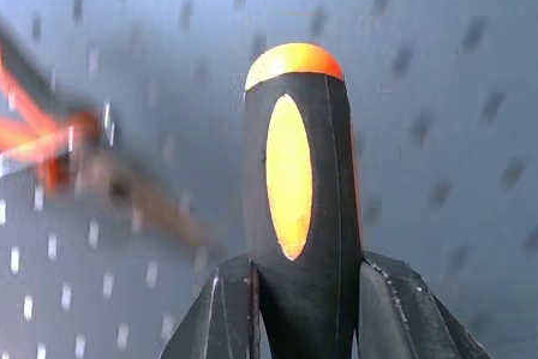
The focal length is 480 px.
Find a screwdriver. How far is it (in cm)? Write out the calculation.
Pixel: (297, 240)
Opposite edges: (254, 266), (362, 257)
Size in pixels = √((362 - 254)² + (266 - 257)²) = 108 px
Physical size ≈ 2.1 cm
Depth = focal length × physical size / size in pixels = 480 × 2.1 / 108 = 9.3 cm
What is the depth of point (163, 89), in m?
0.194
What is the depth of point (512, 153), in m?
0.171
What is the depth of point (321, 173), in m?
0.090
